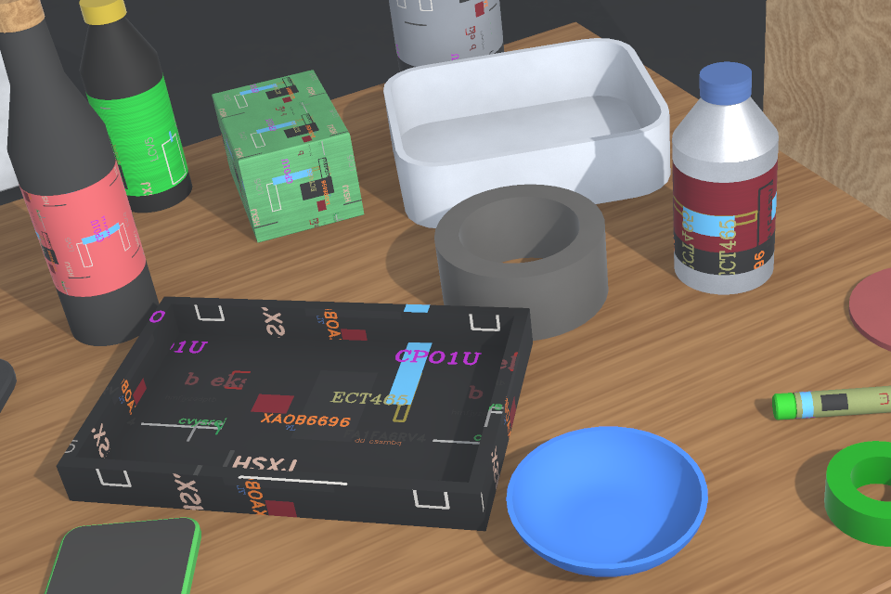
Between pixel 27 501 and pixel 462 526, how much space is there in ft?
0.825

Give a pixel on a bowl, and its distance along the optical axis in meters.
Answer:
(607,500), 0.677 meters

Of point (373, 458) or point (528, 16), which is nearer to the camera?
point (373, 458)

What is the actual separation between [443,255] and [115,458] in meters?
0.229

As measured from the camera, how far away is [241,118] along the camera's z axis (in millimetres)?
941

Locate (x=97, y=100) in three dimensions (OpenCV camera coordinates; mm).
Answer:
(-249, -140, 931)

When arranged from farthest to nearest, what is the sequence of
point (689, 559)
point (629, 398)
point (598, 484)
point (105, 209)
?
point (105, 209) → point (629, 398) → point (598, 484) → point (689, 559)

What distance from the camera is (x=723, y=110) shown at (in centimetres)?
76.0

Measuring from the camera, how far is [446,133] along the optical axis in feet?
3.355

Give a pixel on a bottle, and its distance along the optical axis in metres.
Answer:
(133, 108), 0.932 metres

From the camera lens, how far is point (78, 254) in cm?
80.6

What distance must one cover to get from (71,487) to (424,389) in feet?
0.681

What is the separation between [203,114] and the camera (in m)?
2.535

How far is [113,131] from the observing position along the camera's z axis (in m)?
0.943

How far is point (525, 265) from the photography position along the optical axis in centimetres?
78.2

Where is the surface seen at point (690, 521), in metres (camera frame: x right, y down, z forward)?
(0.121, 0.111, 0.644)

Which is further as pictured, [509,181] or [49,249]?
[509,181]

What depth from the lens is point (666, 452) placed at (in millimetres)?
676

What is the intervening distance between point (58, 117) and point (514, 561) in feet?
1.215
